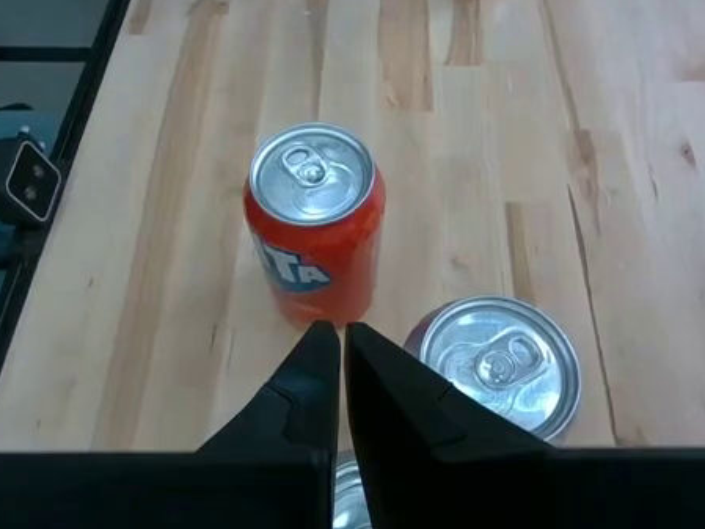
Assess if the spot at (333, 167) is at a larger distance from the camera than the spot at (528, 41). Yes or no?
No
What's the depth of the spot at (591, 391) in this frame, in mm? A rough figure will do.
300
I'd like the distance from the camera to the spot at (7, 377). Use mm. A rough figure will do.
299
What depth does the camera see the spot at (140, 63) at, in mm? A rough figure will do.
419
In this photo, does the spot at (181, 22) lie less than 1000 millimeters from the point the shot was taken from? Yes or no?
Yes
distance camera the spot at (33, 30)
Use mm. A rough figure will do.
1797
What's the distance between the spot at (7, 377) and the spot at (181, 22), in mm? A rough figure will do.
328
